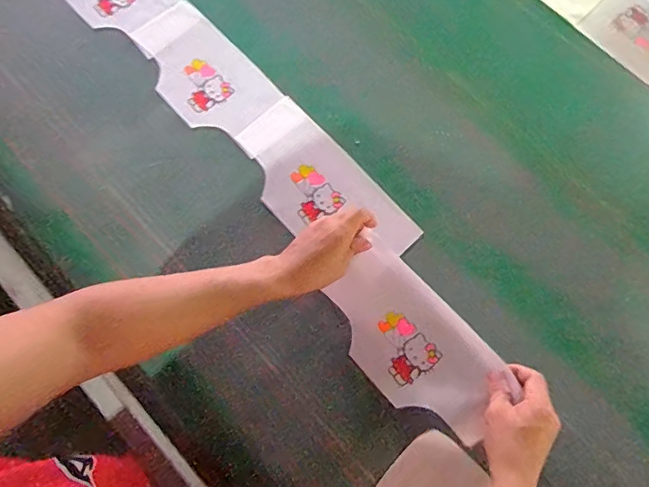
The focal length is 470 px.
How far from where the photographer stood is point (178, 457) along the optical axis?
0.548 m

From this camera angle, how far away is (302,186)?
0.664 m

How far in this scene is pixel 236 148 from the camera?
2.245ft

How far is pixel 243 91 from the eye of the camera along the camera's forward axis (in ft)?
2.313

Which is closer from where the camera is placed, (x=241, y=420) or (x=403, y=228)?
(x=241, y=420)

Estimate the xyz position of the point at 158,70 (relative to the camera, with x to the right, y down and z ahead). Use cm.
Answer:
(-25.5, -26.6, 71.9)

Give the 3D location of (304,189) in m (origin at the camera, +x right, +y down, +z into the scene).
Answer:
(-0.029, -0.077, 0.663)

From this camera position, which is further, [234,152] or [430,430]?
[234,152]

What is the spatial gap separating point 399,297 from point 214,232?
0.881 feet

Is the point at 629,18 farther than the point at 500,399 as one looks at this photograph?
Yes

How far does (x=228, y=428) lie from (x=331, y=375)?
13.9cm

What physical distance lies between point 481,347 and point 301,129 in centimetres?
38.7

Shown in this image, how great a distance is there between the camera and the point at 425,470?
1.816 ft

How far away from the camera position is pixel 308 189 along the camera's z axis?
0.663 metres

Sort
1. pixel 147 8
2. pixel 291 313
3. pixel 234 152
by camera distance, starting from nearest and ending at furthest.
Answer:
pixel 291 313 → pixel 234 152 → pixel 147 8

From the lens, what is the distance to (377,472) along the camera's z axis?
0.560 meters

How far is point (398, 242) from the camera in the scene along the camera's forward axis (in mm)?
636

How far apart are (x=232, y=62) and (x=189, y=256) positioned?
0.308m

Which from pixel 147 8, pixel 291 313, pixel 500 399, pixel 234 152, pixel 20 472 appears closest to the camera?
pixel 20 472

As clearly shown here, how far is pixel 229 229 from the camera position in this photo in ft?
2.139

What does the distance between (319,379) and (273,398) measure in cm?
6.2

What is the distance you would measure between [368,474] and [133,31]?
2.399 feet

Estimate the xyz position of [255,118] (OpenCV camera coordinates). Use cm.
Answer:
(-10.3, -18.6, 69.5)
